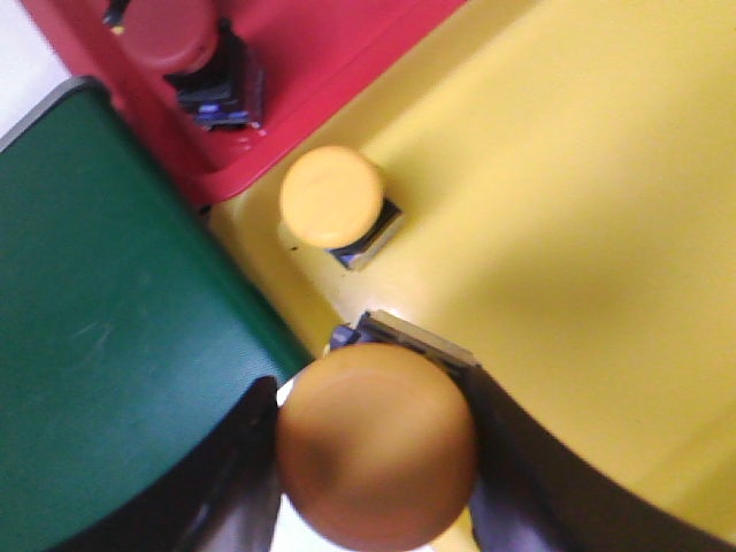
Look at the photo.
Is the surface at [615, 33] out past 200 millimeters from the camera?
Yes

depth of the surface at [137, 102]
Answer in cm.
Looks like 29.1 centimeters.

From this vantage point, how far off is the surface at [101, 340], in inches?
Roughly 8.8 inches.

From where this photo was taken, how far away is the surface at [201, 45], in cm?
That's 22.9 centimeters.

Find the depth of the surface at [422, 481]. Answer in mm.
Roughly 97 millimeters.

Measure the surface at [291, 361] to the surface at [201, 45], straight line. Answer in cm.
Straight line: 13.1 centimeters.

